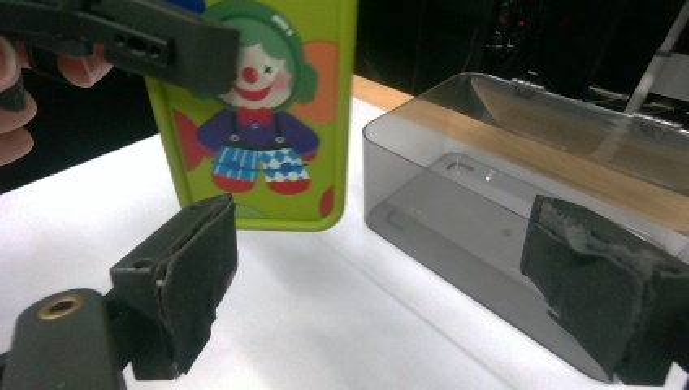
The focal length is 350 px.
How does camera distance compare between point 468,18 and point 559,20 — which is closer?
point 468,18

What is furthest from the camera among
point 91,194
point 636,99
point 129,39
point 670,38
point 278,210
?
point 636,99

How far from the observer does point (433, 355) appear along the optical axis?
0.243m

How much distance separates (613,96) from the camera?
142.0 cm

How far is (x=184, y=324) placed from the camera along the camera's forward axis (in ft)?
0.215

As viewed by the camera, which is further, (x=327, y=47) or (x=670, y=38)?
(x=670, y=38)

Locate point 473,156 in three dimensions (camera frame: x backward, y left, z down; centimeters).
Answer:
(-41.1, -15.2, -4.5)

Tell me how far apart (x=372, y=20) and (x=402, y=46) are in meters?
0.185

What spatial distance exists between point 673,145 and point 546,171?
4.18 inches

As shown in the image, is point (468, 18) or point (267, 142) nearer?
point (267, 142)

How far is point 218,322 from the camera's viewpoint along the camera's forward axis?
268mm

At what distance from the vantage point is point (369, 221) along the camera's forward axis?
328mm

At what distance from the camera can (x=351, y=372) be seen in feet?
0.775

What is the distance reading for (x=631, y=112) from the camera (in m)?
1.341

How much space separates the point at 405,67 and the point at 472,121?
1336 mm

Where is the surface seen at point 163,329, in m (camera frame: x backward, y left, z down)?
(-0.061, 0.031, 0.023)

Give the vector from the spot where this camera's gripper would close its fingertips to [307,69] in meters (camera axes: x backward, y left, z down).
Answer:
(-0.012, 0.021, -0.053)

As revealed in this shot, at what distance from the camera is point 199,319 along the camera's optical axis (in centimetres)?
7.1

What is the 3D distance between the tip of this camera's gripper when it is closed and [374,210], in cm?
20.0

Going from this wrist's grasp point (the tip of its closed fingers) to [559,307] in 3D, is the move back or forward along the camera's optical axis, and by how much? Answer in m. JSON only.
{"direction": "back", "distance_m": 0.035}

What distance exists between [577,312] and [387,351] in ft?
0.637

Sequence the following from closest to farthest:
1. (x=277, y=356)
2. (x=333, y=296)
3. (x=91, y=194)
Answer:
(x=277, y=356)
(x=333, y=296)
(x=91, y=194)

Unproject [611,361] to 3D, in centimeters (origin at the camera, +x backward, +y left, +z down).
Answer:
(-6.5, -5.0, 3.1)

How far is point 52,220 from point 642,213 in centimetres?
56.6

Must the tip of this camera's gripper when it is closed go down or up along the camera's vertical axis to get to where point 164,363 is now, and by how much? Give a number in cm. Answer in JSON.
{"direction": "down", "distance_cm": 2.2}

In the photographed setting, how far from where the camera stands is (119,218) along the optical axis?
1.174 ft

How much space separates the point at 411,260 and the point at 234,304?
15.0cm
